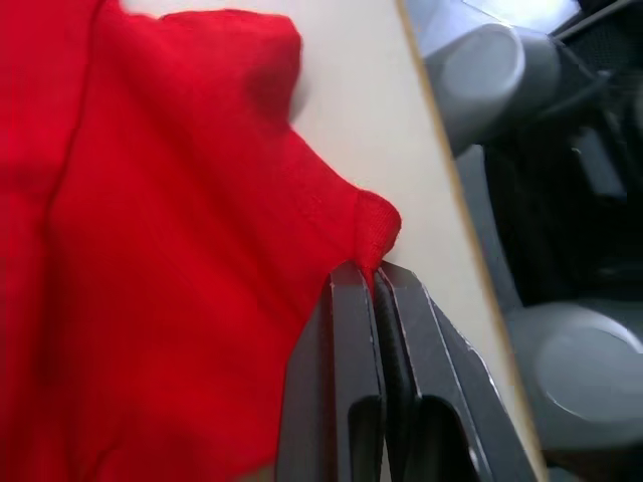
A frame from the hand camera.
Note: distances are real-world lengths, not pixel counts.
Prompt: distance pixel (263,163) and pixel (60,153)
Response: about 7.8 cm

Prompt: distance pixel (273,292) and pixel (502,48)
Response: about 31.3 cm

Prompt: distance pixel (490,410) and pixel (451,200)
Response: about 6.7 cm

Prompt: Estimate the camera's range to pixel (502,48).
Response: about 31.4 cm

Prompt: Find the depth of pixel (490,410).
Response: about 5.7 cm

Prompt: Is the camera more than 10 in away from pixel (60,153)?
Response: no

